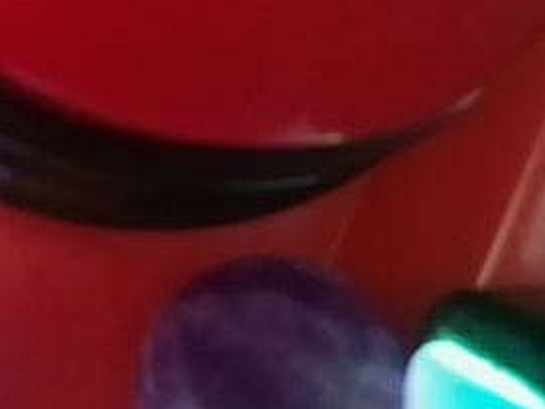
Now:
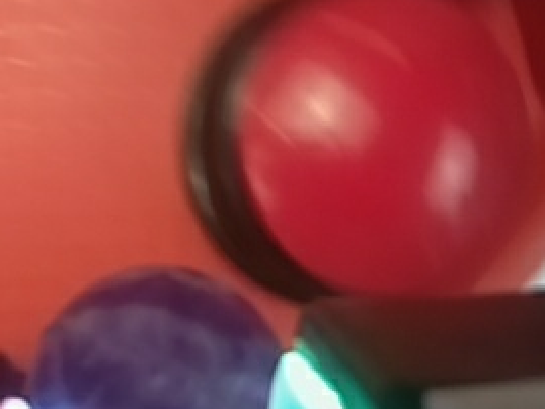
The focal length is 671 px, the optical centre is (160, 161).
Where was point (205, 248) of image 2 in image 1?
out of view
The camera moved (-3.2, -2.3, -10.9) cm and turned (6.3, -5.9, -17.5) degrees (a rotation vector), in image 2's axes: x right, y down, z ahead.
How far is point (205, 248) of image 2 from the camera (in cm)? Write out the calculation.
Same point in image 1: out of view, so can't triangulate
Estimated depth ~ 17.8 cm
